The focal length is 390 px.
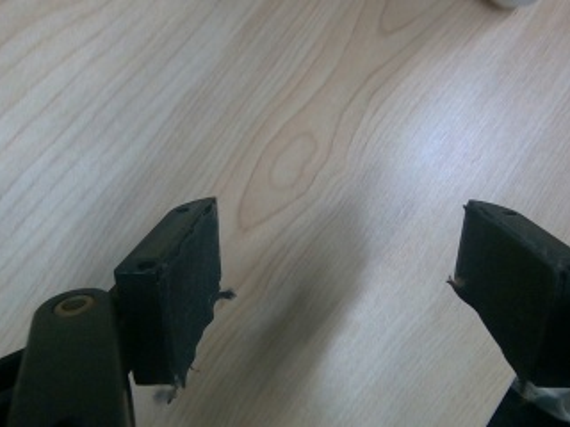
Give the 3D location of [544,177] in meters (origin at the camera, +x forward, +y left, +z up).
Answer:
(0.157, -0.110, 0.015)

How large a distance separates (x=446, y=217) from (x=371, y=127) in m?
0.047

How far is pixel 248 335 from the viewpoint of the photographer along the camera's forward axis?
140 mm

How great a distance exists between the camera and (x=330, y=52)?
15.2 cm

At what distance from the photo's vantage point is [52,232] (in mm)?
138

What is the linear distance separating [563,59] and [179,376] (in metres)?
0.195

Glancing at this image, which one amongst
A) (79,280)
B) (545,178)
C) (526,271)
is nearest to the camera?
(526,271)

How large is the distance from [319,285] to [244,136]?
0.206 feet

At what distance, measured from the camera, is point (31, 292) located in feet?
0.444

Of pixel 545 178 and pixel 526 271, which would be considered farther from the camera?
pixel 545 178

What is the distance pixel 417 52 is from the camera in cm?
15.6

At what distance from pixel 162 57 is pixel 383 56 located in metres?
0.086

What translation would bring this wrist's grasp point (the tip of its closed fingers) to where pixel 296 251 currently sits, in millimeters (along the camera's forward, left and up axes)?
(32, 11, -8)

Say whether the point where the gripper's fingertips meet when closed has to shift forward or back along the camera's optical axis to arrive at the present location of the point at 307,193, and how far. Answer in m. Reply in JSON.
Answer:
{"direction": "forward", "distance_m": 0.035}

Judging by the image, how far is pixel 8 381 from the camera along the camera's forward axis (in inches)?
2.57

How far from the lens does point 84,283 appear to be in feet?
0.449

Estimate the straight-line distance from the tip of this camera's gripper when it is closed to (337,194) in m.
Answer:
0.039

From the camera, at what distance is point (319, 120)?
0.490 ft

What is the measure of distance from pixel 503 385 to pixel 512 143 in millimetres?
98

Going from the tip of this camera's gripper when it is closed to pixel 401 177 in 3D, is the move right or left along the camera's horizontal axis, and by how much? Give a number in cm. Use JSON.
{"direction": "right", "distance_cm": 3.0}

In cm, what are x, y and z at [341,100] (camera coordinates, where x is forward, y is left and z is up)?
(15.1, -2.2, 4.5)

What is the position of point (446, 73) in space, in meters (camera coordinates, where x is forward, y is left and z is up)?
(0.157, -0.067, 0.058)

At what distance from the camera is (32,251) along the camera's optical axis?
0.137 m

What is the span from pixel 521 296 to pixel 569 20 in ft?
0.516

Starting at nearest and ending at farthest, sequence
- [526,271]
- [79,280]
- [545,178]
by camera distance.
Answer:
1. [526,271]
2. [79,280]
3. [545,178]

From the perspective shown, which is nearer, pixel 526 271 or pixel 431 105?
pixel 526 271

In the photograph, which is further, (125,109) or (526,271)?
(125,109)
